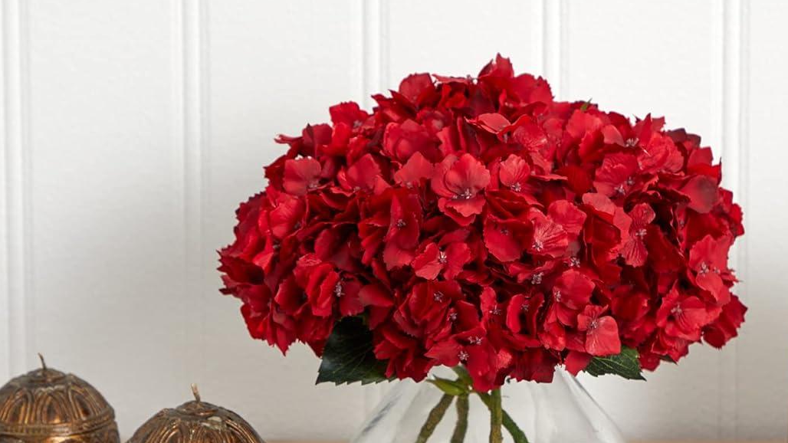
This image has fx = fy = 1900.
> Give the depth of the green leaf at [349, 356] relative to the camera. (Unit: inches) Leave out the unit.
35.6
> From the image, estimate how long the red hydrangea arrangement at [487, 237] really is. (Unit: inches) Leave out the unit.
9.4
